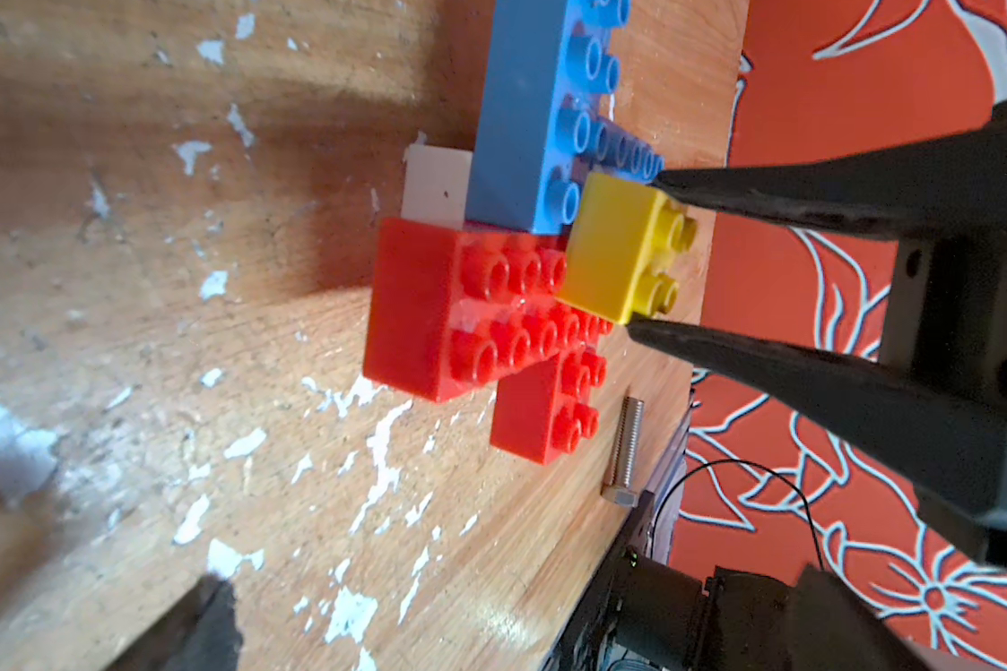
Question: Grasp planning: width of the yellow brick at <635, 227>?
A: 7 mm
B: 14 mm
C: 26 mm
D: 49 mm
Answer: C

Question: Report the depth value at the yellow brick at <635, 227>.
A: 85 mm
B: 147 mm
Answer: B

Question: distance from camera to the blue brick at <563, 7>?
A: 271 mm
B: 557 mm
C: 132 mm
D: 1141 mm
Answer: C

